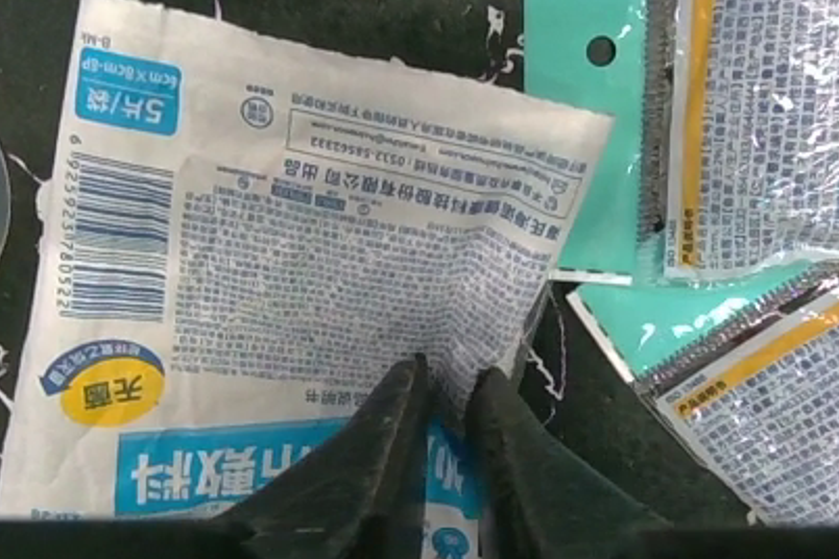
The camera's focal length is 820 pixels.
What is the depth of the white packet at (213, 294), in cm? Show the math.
True span ≈ 8.5 cm
Endpoints: (41, 253), (516, 366)
Span in pixels = sqrt((516 - 41)^2 + (366 - 253)^2) = 488 px
Depth = focal length * true span / span in pixels = 820 * 8.5 / 488 = 14.3 cm
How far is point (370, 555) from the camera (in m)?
0.07
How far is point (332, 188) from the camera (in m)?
0.14
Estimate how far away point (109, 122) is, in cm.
13.6
